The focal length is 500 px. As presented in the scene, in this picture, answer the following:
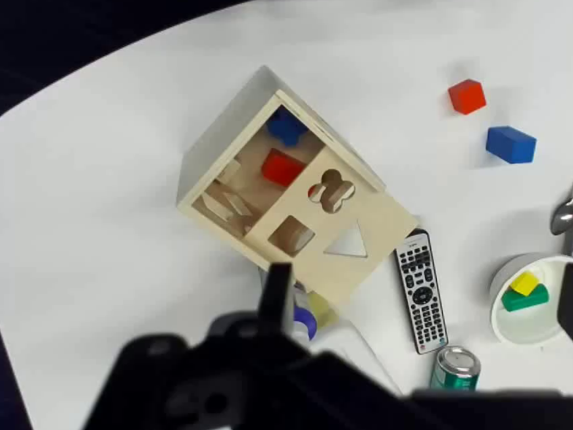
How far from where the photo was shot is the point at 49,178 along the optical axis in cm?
56.1

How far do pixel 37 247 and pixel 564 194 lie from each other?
0.68m

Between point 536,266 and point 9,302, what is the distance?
68.7 centimetres

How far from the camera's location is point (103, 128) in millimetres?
547

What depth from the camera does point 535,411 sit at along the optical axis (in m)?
0.09

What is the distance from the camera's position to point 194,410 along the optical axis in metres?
0.11

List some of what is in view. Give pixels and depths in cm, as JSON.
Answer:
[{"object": "remote", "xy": [422, 298], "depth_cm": 67.3}, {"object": "white table", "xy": [86, 203], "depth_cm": 57.8}, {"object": "can", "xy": [457, 368], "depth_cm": 70.3}, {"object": "toy box", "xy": [296, 198], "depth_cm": 47.1}, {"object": "red-orange block", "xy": [467, 97], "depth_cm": 55.5}, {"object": "blue block", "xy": [511, 145], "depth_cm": 56.0}]

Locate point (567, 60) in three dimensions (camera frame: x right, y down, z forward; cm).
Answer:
(34.5, -19.0, 58.5)

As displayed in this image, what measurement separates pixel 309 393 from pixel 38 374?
2.239 feet

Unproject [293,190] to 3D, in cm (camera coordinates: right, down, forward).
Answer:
(0.7, -2.2, 46.8)

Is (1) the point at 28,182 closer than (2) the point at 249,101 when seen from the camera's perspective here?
No

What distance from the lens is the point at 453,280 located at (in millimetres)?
697

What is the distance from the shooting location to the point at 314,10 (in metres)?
0.53

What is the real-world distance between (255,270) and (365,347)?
0.17 m

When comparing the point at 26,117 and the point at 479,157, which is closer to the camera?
the point at 26,117

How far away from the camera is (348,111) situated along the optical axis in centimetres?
57.7

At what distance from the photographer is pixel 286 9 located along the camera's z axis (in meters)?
0.53
